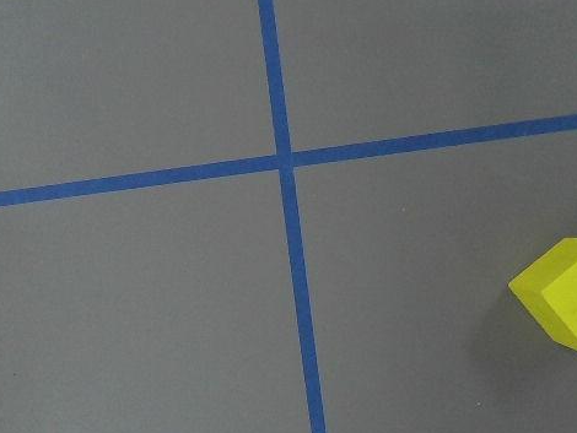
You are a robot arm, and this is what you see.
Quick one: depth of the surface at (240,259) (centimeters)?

38.9

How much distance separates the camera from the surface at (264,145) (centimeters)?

39.0

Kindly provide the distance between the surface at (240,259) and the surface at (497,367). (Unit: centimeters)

18.9

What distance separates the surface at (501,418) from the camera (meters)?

0.387

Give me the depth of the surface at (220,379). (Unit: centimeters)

38.8

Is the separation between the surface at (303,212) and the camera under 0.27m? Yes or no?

No

